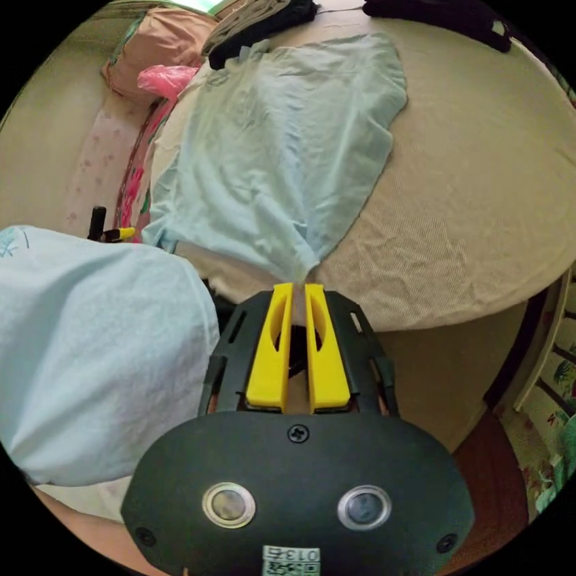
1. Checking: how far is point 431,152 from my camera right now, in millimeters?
It's roughly 146 millimeters from the lens.
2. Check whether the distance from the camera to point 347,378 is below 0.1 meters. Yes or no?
Yes
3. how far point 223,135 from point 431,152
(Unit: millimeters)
It comes to 378 millimeters.
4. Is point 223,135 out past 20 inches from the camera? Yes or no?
No
